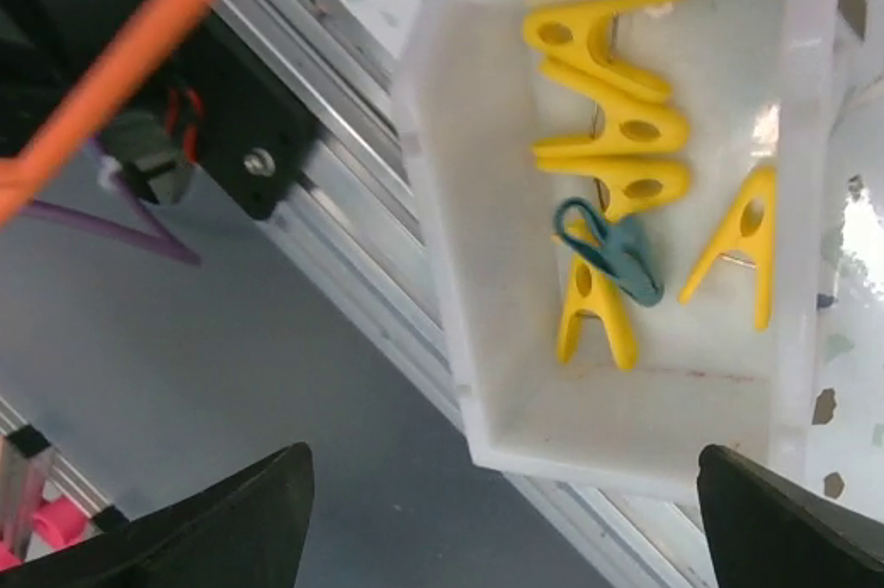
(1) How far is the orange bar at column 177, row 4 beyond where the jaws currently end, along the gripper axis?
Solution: around 4.9 cm
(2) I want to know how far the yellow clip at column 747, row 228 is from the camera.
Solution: around 23.4 cm
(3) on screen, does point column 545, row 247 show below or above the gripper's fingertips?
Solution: above
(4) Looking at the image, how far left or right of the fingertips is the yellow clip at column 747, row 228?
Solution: 8.5 cm right
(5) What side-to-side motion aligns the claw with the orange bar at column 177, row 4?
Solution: 6.0 cm left
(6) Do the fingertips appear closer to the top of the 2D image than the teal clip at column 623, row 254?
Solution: no
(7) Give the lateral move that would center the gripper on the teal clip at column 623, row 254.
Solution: 4.5 cm right
